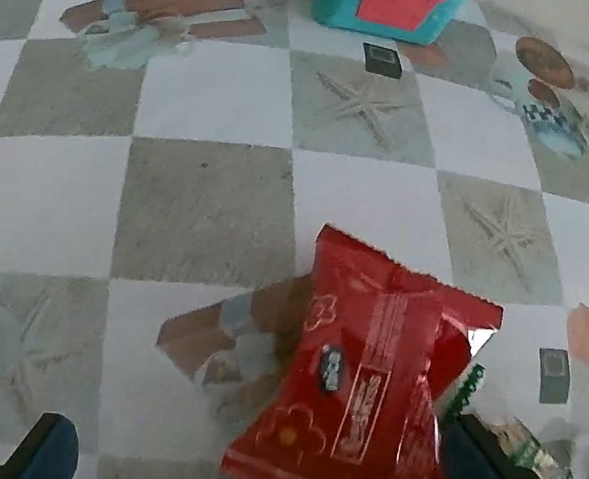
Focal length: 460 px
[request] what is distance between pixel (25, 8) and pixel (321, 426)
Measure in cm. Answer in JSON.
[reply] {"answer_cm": 24.0}
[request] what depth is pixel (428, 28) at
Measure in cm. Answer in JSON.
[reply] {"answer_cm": 22.1}
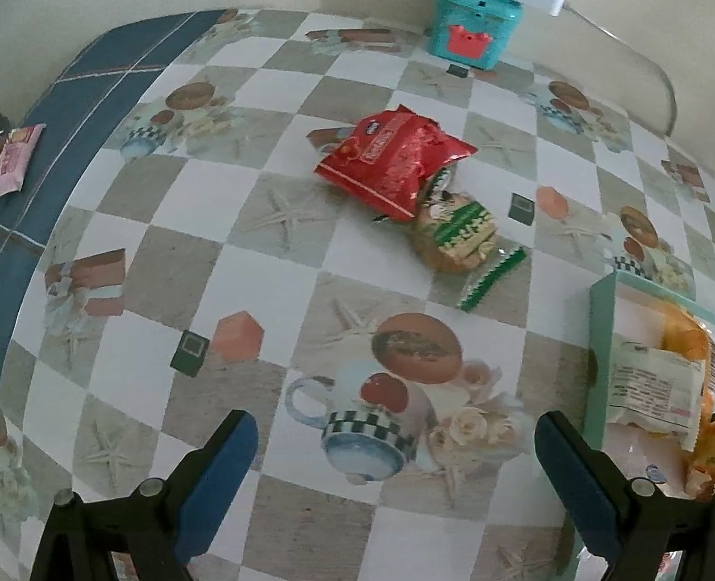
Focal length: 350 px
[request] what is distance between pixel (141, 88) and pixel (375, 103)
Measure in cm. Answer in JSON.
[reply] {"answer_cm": 25.1}
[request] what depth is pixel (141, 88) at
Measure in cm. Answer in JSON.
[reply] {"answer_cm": 27.0}
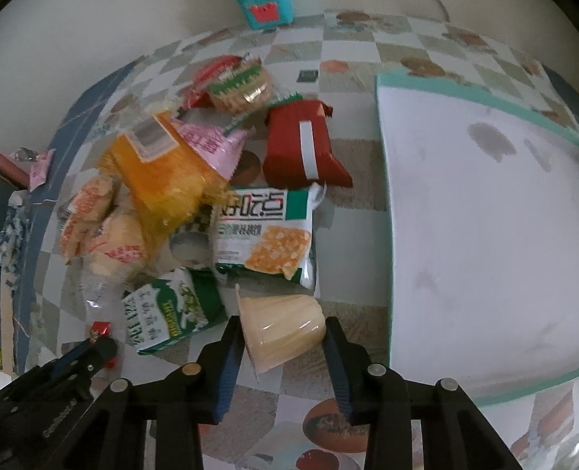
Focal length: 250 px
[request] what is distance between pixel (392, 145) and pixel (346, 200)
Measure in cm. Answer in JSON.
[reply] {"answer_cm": 5.9}
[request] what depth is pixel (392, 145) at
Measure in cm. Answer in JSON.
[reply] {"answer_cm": 16.5}
